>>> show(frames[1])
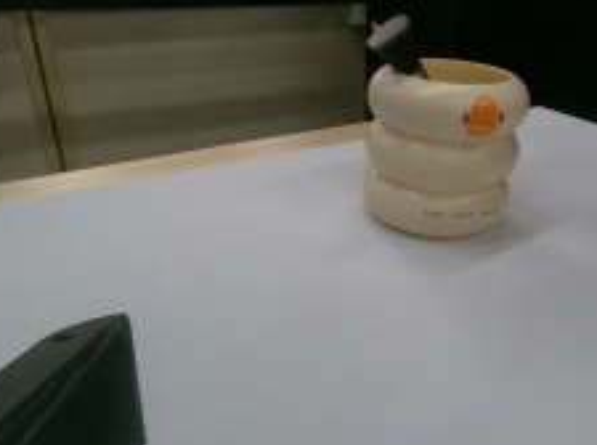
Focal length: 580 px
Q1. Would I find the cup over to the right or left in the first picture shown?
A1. right

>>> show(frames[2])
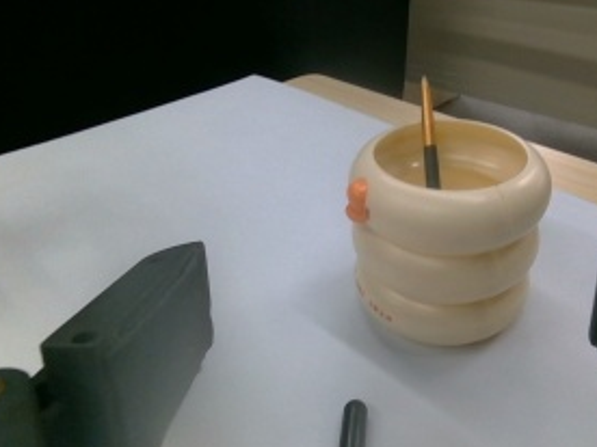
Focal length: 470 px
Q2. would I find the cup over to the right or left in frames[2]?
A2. right

